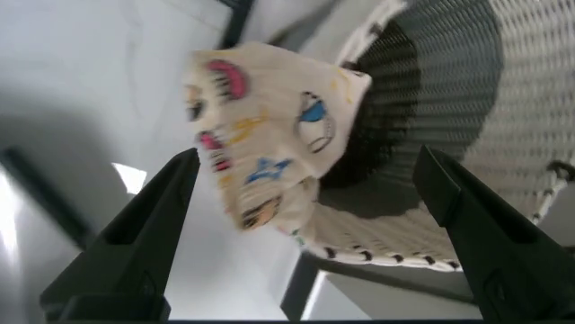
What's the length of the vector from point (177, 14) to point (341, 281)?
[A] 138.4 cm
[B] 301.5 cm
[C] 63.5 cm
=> C
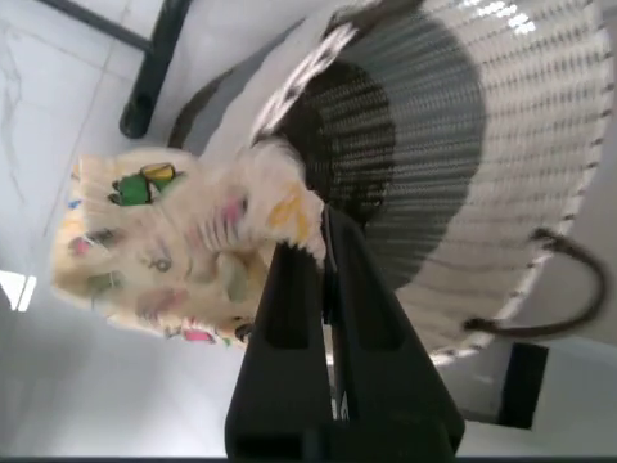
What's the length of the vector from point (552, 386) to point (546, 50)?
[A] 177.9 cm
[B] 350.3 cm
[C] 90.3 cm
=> C
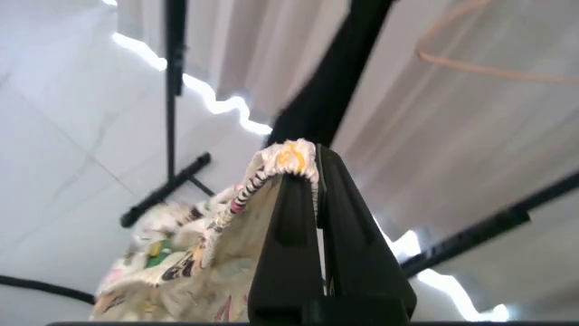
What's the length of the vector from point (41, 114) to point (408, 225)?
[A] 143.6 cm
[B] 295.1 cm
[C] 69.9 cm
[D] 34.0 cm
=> A
